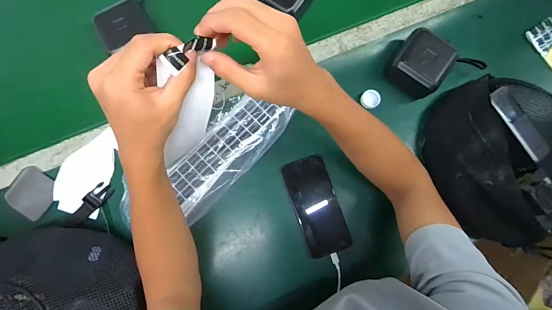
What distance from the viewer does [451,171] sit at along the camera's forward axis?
46.5 cm

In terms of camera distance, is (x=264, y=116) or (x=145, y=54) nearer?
(x=145, y=54)

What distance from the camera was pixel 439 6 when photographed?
1.744 ft

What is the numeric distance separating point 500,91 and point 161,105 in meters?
0.506

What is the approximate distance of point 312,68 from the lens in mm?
282

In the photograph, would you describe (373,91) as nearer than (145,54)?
No

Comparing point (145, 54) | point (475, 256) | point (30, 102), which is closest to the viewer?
point (145, 54)

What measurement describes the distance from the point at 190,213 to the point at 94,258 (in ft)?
0.472

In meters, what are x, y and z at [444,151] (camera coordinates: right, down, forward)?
(0.284, -0.006, 0.468)

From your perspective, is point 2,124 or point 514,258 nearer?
point 2,124

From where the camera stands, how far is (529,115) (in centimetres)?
45.0

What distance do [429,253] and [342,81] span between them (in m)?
0.328

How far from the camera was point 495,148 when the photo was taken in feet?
1.420

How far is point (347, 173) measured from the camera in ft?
1.577

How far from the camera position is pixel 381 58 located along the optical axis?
0.515 m

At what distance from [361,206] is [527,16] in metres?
0.494

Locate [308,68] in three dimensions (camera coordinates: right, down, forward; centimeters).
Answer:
(3.3, -8.6, 27.8)

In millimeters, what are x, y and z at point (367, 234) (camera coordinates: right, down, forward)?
(155, 135, 469)

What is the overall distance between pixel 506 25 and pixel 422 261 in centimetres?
54.1

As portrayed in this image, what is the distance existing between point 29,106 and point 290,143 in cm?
57.7

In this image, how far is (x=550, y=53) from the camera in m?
0.520

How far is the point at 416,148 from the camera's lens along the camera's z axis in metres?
0.489

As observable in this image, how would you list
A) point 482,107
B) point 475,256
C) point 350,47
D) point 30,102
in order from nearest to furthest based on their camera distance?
point 475,256 < point 482,107 < point 350,47 < point 30,102
